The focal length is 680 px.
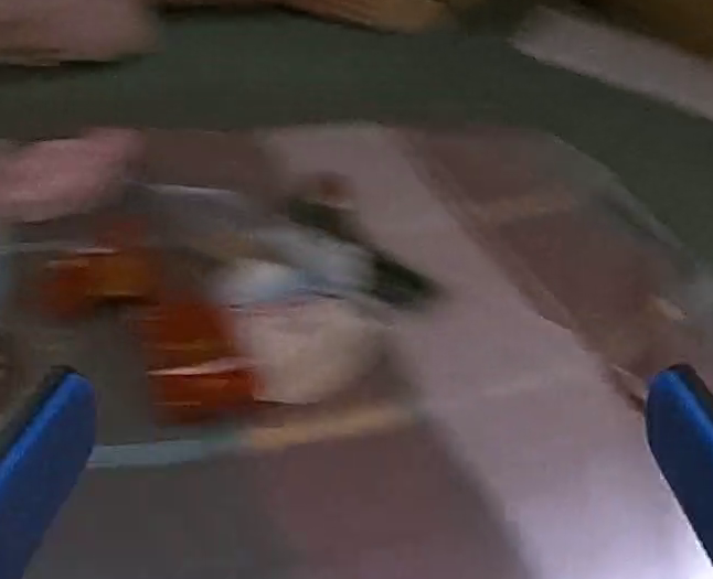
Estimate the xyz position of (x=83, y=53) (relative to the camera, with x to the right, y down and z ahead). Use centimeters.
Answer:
(-35.2, -29.1, 77.7)

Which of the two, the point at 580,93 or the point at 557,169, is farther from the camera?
the point at 580,93

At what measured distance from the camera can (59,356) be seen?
0.414 meters

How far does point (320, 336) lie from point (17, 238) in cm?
26.9

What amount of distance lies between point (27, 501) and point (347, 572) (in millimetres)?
275

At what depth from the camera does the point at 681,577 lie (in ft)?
1.143

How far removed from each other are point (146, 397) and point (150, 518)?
8.9 centimetres

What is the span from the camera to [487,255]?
0.595m

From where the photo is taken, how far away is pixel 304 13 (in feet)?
3.618

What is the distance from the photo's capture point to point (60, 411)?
101 millimetres

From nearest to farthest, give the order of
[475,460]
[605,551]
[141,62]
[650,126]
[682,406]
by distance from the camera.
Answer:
[682,406] < [605,551] < [475,460] < [141,62] < [650,126]

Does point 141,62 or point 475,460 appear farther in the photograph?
point 141,62

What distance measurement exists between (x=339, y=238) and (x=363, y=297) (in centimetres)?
5.6

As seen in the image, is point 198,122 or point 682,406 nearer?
point 682,406

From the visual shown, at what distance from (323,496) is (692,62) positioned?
138.0cm

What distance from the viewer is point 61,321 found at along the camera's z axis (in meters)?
0.438

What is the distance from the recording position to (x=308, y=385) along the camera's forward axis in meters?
0.420

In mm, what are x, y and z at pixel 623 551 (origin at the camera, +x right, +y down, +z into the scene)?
(155, 162, 362)

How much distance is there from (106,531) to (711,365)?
0.465 meters

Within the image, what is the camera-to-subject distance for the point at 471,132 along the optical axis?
788 mm

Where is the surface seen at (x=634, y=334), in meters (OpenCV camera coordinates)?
(0.229, 0.043, 0.531)

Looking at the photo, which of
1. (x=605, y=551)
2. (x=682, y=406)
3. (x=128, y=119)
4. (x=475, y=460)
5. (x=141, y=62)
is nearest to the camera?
(x=682, y=406)

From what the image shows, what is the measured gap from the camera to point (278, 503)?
1.195 feet
